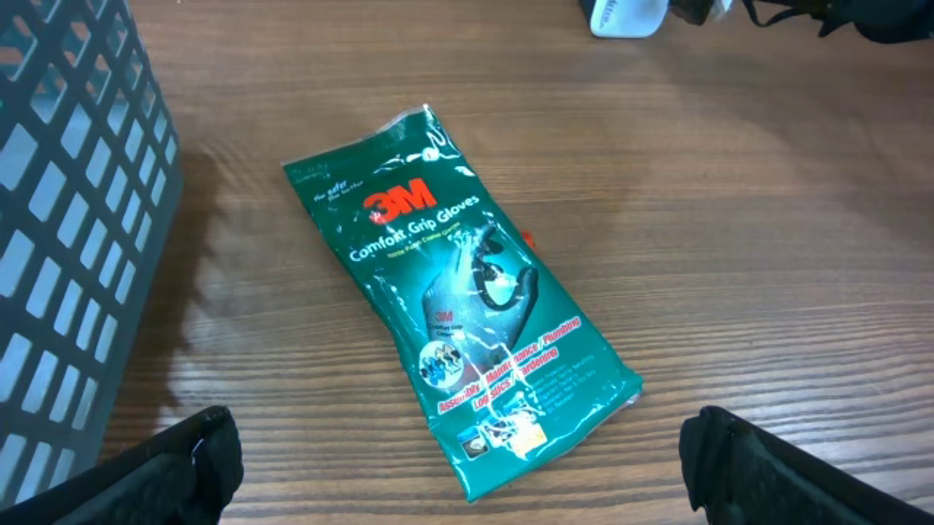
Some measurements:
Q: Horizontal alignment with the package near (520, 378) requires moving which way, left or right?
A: right
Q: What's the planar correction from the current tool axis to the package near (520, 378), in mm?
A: right: 35, down: 134
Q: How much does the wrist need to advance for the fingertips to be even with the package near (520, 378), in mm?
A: 178
